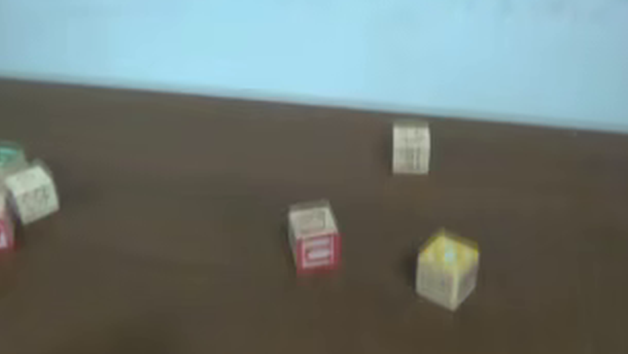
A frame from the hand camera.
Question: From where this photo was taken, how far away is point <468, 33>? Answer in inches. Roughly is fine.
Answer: roughly 24 inches

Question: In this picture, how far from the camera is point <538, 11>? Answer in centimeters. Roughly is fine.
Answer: roughly 58 centimeters

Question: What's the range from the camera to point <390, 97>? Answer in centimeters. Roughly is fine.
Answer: roughly 66 centimeters

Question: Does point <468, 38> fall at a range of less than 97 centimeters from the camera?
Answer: yes

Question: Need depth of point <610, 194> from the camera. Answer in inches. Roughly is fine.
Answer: roughly 21 inches

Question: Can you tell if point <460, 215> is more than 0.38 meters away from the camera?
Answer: yes

